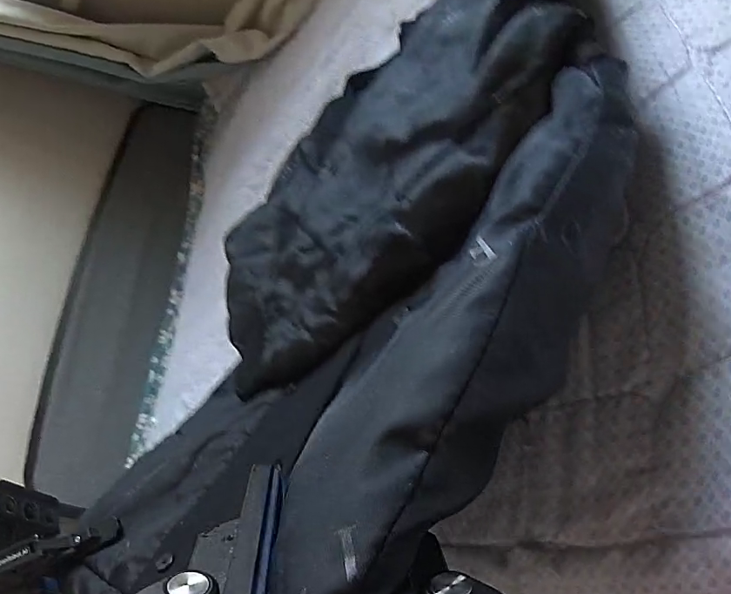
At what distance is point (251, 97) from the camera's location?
3.537 ft

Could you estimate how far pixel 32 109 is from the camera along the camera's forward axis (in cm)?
115.2

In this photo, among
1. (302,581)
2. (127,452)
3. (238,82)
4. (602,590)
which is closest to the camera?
(302,581)

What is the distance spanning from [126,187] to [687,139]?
126.2cm

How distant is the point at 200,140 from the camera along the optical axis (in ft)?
4.39

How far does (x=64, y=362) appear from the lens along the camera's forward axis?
99.5 cm

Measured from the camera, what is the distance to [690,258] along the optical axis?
20.3cm

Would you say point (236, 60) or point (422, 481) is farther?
point (236, 60)

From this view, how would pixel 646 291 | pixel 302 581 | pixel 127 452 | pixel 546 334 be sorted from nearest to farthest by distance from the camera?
pixel 302 581 < pixel 546 334 < pixel 646 291 < pixel 127 452

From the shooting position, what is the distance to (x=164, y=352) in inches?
42.59

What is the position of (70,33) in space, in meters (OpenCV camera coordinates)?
(-0.655, -0.632, 1.000)

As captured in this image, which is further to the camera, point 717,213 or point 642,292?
point 642,292

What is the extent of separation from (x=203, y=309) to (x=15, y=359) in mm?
481

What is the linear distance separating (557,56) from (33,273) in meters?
1.16

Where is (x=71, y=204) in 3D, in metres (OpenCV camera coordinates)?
(-0.699, -0.239, 1.145)

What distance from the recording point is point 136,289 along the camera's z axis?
112.8cm

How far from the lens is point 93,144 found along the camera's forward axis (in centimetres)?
122.6

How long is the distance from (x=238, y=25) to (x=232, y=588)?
1180 mm

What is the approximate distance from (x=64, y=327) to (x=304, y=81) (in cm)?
71.9

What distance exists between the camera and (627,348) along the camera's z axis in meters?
0.22

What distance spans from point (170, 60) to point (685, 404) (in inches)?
46.65

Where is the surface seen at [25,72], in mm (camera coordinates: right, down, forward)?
(-898, -643, 1160)

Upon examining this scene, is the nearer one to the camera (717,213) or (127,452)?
(717,213)
